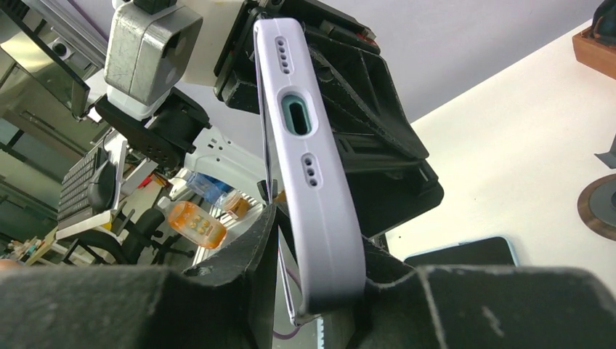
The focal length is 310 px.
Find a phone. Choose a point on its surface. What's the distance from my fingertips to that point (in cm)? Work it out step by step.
Where the fingertips would meet: at (303, 211), depth ≈ 15.0 cm
Phone: at (488, 251), depth ≈ 41.1 cm
Ahead = object depth - fingertip depth = 41.1 - 15.0 = 26.1 cm
Right of the fingertips ≈ 24.2 cm
Down from the fingertips ≈ 8.3 cm
Straight-line distance = √(ahead² + right² + down²) = √(26.1² + 24.2² + 8.3²) = 36.5 cm
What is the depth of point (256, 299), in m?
0.07
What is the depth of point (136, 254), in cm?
266.0
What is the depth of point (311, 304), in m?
0.07
